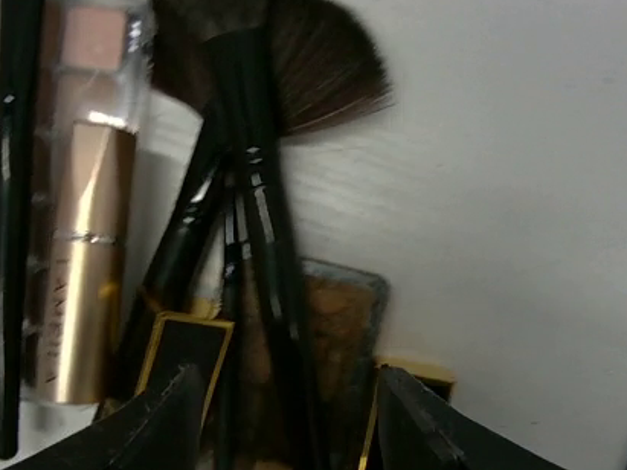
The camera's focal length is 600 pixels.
- Which is nearer to bumping into the bottom border of the picture: the palette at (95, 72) or the rose-gold tube?
- The rose-gold tube
- Coming at the rose-gold tube from the side opposite the gripper: is that from the right or left in the image?
- Left
- If a tool sits on the left side of the palette in the camera's view and pushes it sideways, will the palette move away from the gripper?
- No
- Turn the image a quarter turn counterclockwise. Which of the rose-gold tube or the palette would then be further right?
- The rose-gold tube
